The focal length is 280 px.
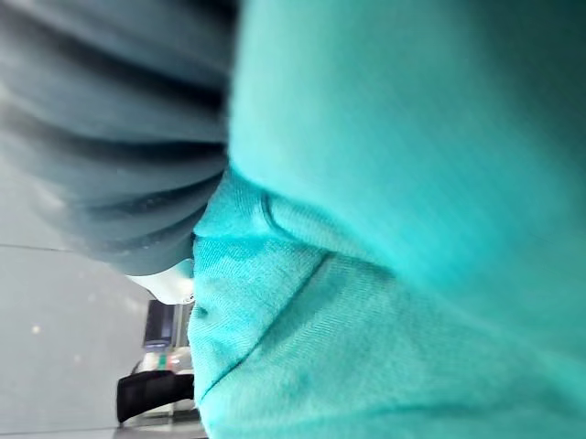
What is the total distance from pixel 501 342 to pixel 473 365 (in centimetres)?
1.2

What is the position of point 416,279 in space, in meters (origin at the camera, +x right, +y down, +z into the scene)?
(0.042, 0.016, 0.089)

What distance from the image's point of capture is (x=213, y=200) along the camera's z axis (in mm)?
80

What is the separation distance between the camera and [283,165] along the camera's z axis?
2.70 inches

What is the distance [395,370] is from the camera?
93 mm

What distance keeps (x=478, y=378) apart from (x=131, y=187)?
13.3 cm

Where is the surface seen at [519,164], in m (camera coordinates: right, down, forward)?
(0.053, -0.015, 0.062)

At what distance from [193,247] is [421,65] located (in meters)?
0.07

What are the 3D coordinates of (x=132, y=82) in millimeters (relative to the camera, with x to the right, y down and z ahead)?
(-39, -37, 69)

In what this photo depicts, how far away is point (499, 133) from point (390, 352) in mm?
71

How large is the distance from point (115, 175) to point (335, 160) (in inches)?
2.75

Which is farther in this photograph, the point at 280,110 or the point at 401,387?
the point at 401,387

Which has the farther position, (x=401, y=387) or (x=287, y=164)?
(x=401, y=387)

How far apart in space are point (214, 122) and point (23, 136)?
5.7 cm

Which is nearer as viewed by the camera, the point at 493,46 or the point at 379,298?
the point at 493,46

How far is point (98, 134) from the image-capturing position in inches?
3.21

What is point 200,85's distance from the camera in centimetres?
7.5

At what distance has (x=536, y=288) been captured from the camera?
0.250ft

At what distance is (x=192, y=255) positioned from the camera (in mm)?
93

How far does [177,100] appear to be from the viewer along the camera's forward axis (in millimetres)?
74

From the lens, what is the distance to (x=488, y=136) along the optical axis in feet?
0.20
